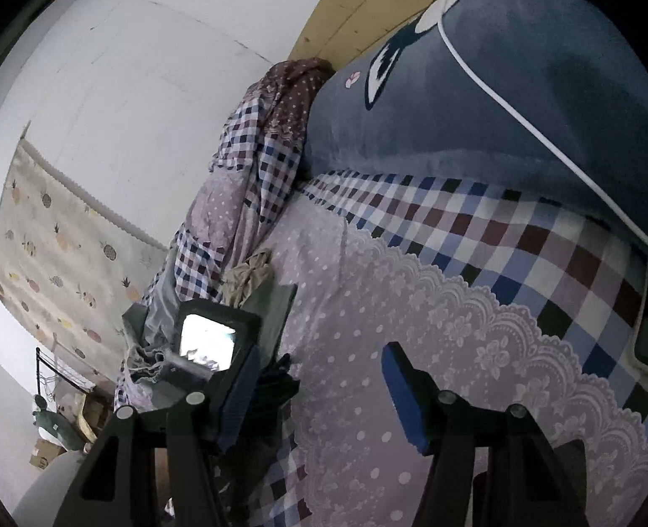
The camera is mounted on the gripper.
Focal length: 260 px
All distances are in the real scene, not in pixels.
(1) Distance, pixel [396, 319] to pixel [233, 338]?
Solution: 162 millimetres
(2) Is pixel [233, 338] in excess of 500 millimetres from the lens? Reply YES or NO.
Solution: NO
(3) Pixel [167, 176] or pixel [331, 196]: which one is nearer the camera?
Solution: pixel [331, 196]
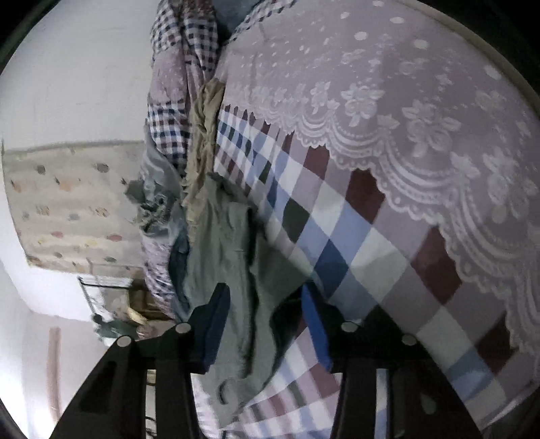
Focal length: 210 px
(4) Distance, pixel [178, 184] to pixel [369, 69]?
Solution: 776 millimetres
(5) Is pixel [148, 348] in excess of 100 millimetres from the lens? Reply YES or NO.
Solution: NO
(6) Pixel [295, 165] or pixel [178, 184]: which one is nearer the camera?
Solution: pixel [295, 165]
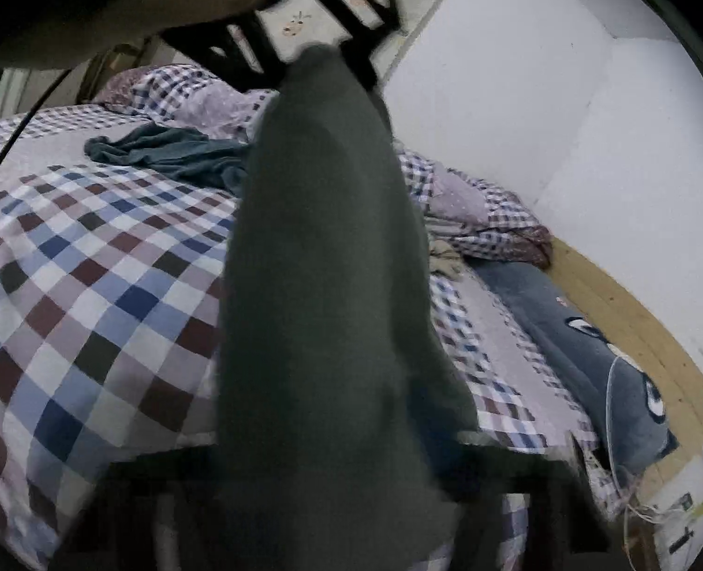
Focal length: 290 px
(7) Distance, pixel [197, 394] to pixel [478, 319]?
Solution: 563 millimetres
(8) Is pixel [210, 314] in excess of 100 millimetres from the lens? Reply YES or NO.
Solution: YES
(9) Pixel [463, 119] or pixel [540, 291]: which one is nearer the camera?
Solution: pixel [540, 291]
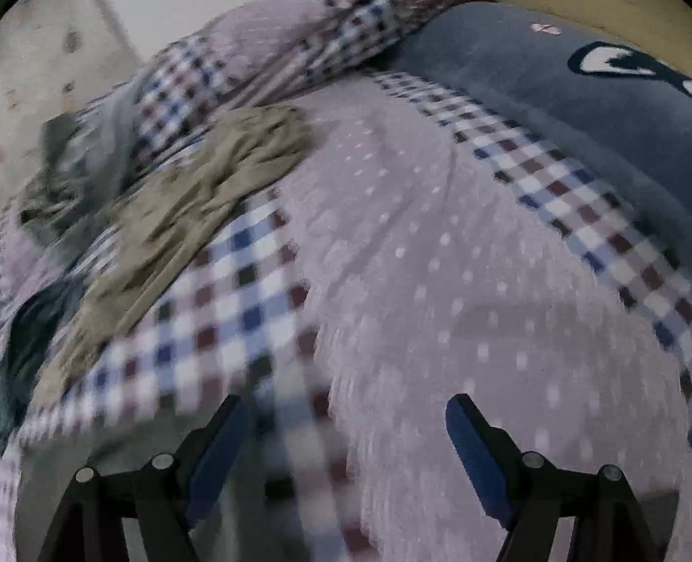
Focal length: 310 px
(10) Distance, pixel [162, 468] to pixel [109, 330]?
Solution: 297 millimetres
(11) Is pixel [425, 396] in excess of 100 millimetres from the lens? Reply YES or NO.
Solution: YES
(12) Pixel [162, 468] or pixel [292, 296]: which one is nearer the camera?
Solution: pixel [162, 468]
